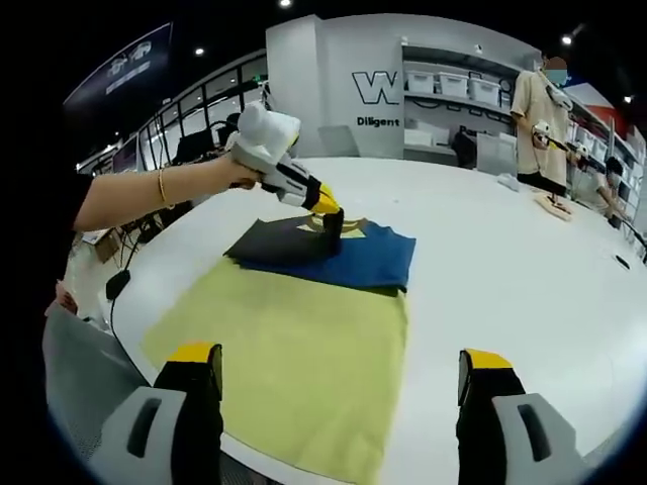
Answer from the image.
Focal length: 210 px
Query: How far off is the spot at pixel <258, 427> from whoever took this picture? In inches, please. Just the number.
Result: 5.8
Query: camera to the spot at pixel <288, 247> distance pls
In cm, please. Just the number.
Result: 39.0
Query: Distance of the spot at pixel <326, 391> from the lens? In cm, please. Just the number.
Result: 18.5
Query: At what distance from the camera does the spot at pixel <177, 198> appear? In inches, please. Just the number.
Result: 8.8
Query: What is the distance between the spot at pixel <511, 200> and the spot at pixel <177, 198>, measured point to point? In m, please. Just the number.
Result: 0.920
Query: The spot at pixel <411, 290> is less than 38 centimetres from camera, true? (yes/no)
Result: yes
